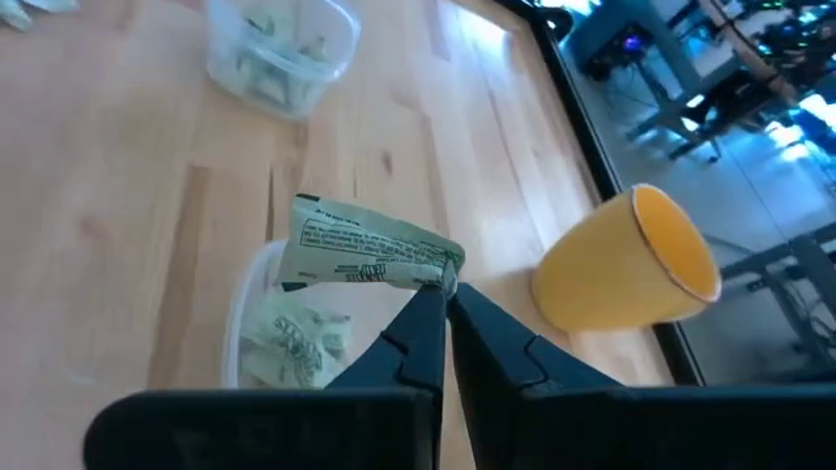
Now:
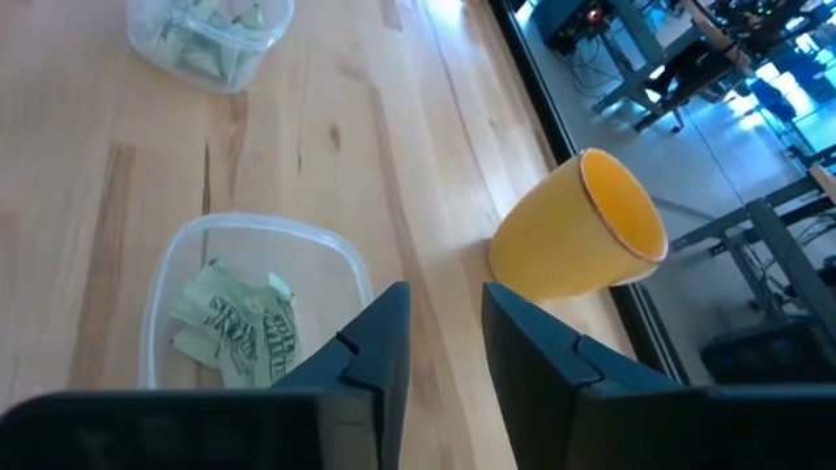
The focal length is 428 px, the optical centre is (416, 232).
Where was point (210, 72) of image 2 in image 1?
[277, 99]
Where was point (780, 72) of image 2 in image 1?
[827, 103]
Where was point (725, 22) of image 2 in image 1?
[769, 53]
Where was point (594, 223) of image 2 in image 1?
[647, 260]
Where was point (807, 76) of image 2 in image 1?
out of view
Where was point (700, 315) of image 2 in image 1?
[737, 353]
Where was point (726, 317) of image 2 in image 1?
[764, 358]
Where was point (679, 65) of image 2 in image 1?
[719, 95]
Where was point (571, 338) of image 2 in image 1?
on the gripper
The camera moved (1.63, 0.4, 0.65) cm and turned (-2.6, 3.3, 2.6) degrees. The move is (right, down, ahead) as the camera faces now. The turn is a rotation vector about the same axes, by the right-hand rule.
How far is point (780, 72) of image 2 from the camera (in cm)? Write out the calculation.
Match in image 1: (827, 103)
Lens distortion: small
With the camera's turn undone = (827, 103) rotated by (2.6, -3.3, -2.6) degrees = (781, 71)
Disparity in x = 781 − 780 = 1 px, too small to triangulate
Depth by eye ≈ 354.0 cm
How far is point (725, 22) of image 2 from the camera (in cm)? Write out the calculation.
Match in image 1: (769, 53)
Lens distortion: small
With the camera's turn undone = (769, 53) rotated by (2.6, -3.3, -2.6) degrees = (728, 23)
Disparity in x = 728 − 725 = 3 px, too small to triangulate
Depth by eye ≈ 286.6 cm
